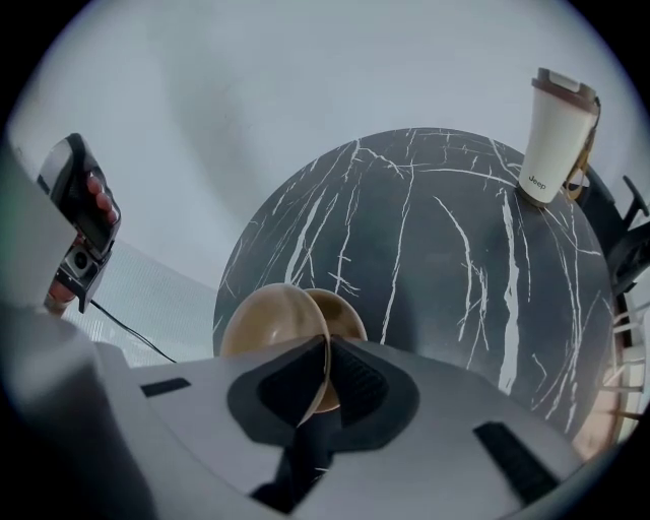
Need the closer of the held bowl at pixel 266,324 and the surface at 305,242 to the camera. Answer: The held bowl at pixel 266,324 is the nearer one.
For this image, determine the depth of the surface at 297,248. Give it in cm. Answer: That's 28.8 cm.
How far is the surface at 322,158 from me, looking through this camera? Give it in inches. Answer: The depth is 17.4 in.
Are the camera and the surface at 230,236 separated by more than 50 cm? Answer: Yes
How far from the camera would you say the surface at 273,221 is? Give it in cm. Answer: I'd say 37.7 cm.
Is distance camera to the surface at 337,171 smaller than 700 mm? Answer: Yes
